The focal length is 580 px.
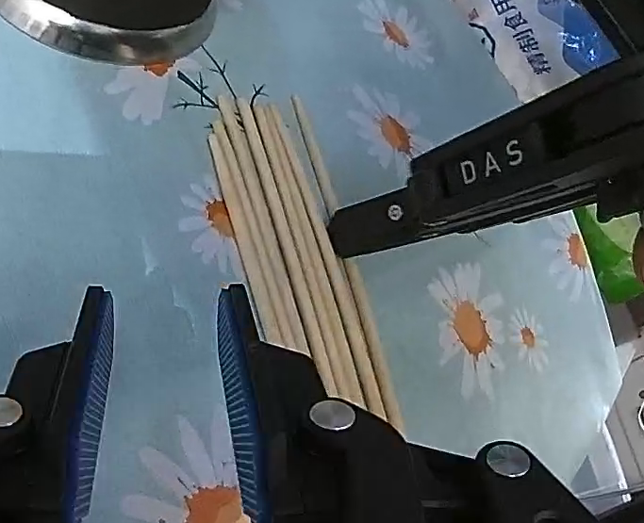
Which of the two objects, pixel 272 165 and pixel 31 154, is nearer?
pixel 31 154

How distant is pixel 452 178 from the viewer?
0.478ft

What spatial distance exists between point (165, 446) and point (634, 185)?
0.479ft

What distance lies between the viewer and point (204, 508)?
157 mm

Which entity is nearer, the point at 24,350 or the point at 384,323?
the point at 24,350

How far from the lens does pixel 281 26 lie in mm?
280

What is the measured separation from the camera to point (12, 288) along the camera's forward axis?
0.474 ft

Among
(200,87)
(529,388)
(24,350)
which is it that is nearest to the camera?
(24,350)

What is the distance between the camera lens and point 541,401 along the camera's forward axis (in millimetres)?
289

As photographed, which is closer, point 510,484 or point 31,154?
point 510,484

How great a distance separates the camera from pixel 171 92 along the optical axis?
0.699 ft

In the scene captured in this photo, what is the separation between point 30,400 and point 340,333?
0.14 m

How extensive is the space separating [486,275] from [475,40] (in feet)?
0.53

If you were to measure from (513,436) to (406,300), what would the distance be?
0.295ft

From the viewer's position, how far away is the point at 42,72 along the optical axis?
0.18 meters

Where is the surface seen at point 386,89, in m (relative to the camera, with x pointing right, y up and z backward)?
(0.038, 0.094, -0.316)

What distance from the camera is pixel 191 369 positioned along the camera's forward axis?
6.80 inches

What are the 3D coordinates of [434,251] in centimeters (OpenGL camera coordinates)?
(5.4, 0.4, -27.8)

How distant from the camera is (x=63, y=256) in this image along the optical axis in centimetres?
15.9

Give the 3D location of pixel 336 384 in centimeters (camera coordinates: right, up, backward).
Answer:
(0.6, -4.3, -20.3)

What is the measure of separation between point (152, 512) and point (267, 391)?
0.08 m

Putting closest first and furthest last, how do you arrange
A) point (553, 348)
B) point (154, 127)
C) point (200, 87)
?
point (154, 127) → point (200, 87) → point (553, 348)

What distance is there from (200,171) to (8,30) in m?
0.09
